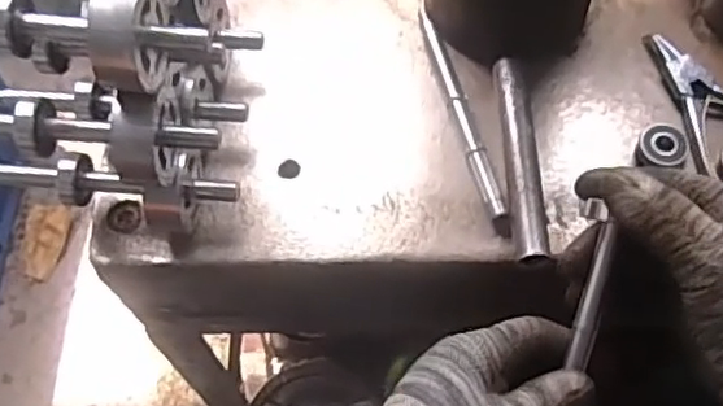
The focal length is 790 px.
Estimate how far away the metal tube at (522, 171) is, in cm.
48.6
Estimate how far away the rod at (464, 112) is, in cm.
50.2
